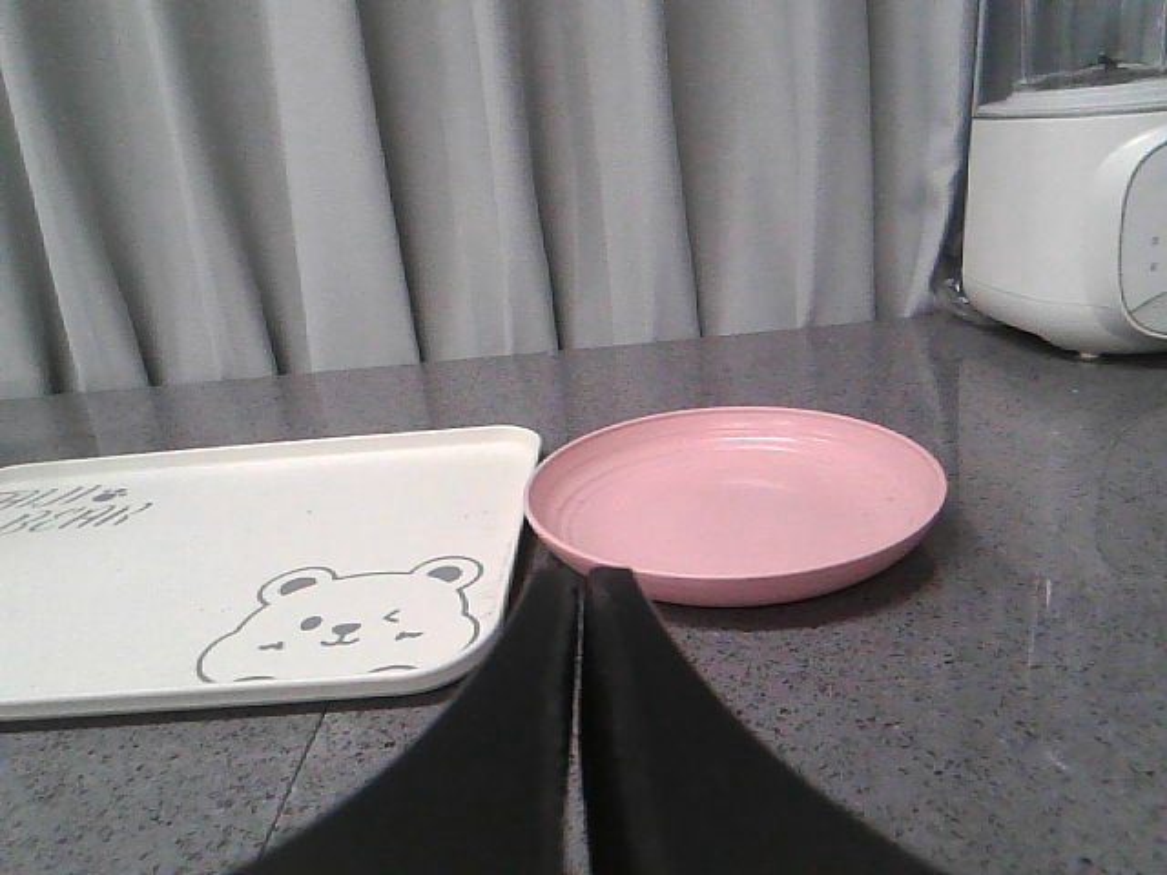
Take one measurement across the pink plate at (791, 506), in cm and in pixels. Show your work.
True size ≈ 18.6 cm
Edges: (526, 506), (941, 506)
Apparent size = 941 − 526 = 415 px
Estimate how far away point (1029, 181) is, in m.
0.627
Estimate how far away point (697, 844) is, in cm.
6.1
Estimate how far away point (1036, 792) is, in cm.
27.0
